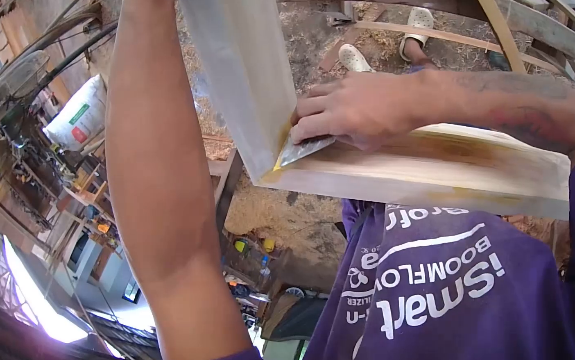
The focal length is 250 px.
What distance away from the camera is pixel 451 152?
27.5cm

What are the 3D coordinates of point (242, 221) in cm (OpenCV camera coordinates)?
(-43.6, 40.1, 238.3)

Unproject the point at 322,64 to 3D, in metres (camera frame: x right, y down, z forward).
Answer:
(0.170, -0.579, 1.163)

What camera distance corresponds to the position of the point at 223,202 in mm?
1749

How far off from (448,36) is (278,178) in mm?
761

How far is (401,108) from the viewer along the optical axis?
22.3 cm

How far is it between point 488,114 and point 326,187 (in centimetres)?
22.0

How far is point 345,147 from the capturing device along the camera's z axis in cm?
31.8

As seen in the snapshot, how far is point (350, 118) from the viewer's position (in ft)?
0.758

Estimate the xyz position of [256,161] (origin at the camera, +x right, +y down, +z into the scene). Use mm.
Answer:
(-41, -23, 327)

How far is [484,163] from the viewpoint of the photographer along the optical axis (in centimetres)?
25.4

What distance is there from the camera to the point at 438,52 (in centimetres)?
91.4

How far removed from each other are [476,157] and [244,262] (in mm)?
2195

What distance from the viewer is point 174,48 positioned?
0.490 ft

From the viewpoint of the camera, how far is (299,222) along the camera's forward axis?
8.327 feet
